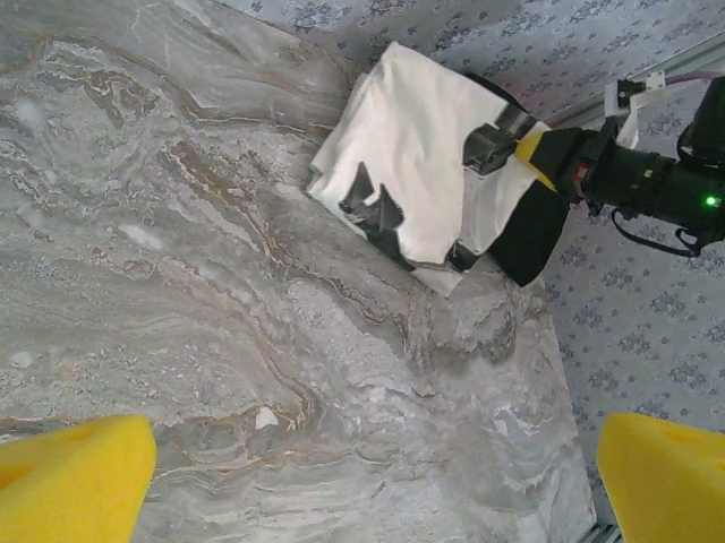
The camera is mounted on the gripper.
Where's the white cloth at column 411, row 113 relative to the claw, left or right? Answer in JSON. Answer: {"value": "right"}
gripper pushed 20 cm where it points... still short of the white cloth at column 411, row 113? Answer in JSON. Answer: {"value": true}
